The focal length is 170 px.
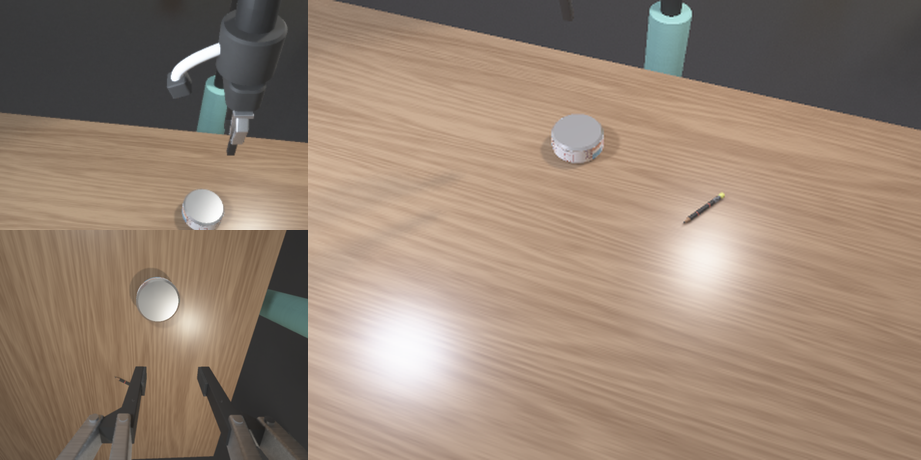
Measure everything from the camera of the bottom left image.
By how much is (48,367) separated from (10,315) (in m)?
0.140

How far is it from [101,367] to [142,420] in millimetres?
224

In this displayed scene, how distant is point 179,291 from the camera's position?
0.352m

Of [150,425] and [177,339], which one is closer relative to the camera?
[177,339]

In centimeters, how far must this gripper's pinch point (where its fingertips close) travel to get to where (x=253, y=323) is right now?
34.2

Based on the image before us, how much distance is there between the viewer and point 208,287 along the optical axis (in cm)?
35.1

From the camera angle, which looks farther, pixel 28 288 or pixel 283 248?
pixel 283 248

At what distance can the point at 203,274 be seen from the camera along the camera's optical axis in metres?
0.339

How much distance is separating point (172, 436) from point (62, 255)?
0.582 metres

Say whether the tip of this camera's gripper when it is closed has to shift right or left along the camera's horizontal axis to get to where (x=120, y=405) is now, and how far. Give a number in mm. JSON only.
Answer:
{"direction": "left", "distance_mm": 111}

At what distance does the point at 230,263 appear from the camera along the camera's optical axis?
0.332 metres

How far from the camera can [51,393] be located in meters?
0.455

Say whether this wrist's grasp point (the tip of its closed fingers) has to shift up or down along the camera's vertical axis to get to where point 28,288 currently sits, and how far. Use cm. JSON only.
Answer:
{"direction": "up", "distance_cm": 13.4}

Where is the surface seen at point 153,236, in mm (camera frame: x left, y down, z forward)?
(1, -195, 305)

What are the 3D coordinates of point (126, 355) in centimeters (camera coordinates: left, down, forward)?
(6.8, 2.5, 41.4)

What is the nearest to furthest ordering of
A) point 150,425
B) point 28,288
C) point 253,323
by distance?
point 28,288 → point 253,323 → point 150,425

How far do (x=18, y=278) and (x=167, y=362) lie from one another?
0.357m

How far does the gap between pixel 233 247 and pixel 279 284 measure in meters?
1.087

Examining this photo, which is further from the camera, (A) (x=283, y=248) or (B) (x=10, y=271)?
(A) (x=283, y=248)

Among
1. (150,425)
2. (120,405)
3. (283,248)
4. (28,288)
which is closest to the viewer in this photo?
(28,288)

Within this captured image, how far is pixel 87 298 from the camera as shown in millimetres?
348

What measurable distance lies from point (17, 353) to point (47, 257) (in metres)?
0.235

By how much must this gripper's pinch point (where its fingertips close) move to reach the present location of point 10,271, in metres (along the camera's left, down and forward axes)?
(0.285, -0.161, 0.179)

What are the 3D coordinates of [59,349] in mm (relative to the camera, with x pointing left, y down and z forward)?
(222, 12, 398)

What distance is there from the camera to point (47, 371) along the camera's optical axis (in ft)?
1.388

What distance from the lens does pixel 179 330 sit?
39.1cm

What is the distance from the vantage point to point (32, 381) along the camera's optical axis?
0.434 meters
